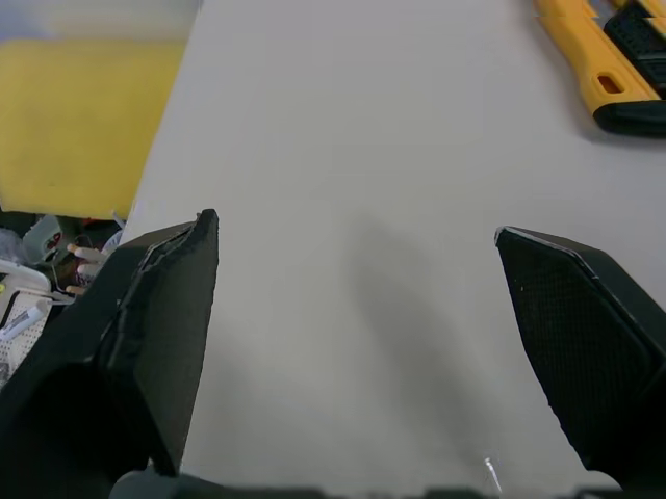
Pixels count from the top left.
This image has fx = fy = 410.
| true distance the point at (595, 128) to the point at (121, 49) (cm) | 92.7 |
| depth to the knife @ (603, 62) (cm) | 15.9 |
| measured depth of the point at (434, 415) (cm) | 11.7 |
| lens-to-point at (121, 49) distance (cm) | 82.2 |
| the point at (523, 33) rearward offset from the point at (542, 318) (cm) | 10.6 |
